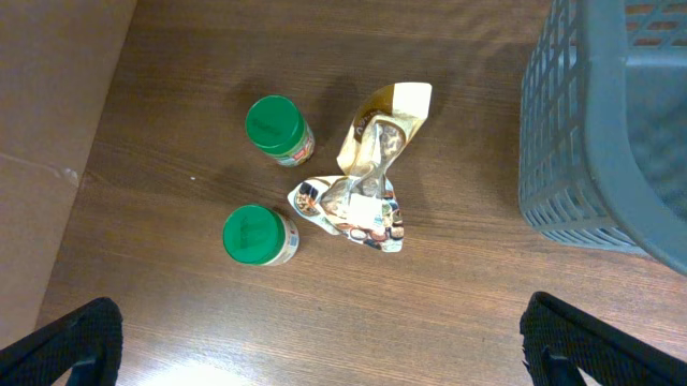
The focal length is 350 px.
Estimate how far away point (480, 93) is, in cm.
45.7
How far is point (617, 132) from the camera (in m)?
0.166
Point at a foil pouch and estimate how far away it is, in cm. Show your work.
Position in the image: (347, 203)
Opposite edges: (342, 234), (369, 98)
Size in pixels = √((369 - 342)² + (234 - 98)²) = 139 px
Physical size ≈ 16.2 cm
Depth = focal length · physical size / size in pixels = 350 · 16.2 / 139 = 40.8 cm
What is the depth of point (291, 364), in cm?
42.8
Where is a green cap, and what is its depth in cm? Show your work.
Position in the image: (253, 236)
Opposite edges: (223, 234), (284, 234)
Size in pixels = 284 - 223 = 61 px
Physical size ≈ 6.8 cm
Depth = focal length · physical size / size in pixels = 350 · 6.8 / 61 = 39.0 cm
